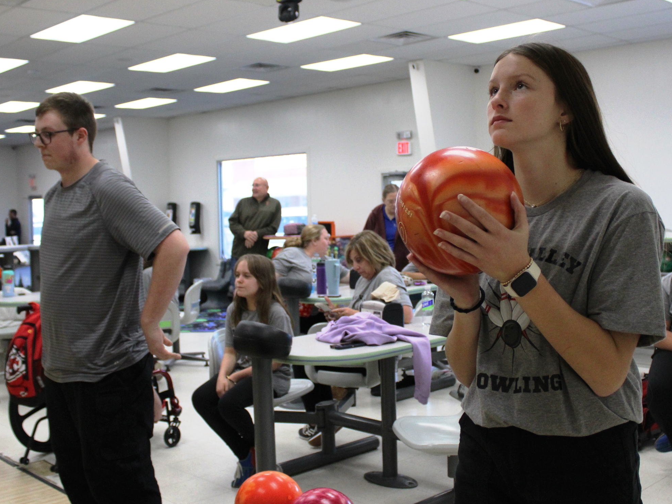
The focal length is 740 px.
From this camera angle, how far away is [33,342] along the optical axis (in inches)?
152

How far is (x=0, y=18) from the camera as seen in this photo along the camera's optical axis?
21.5ft

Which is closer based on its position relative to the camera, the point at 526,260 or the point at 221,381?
the point at 526,260

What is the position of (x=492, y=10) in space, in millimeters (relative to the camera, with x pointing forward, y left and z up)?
(6624, -1422, 2189)

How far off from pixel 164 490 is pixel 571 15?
5.42 m

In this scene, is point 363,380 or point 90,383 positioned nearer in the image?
point 90,383

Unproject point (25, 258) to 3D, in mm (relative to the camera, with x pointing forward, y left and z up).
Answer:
(16675, 6924, -135)

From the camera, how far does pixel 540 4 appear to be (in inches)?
252

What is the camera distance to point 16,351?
3.92 meters

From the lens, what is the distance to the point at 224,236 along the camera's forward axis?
43.7ft

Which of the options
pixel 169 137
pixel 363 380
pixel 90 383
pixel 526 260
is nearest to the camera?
pixel 526 260

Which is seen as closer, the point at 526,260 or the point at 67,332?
the point at 526,260

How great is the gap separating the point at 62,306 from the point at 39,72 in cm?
796

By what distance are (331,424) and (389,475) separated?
47 cm

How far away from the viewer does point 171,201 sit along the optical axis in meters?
14.4

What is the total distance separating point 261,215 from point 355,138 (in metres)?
2.59

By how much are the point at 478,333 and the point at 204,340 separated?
7.20m

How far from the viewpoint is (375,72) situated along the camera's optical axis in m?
9.66

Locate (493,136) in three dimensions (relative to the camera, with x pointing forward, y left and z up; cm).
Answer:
(123, -26, 19)

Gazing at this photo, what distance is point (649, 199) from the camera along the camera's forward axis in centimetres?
115

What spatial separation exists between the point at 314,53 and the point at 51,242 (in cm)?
654

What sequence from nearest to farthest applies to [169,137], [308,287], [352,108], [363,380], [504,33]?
[363,380] < [308,287] < [504,33] < [352,108] < [169,137]

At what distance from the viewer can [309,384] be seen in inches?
157
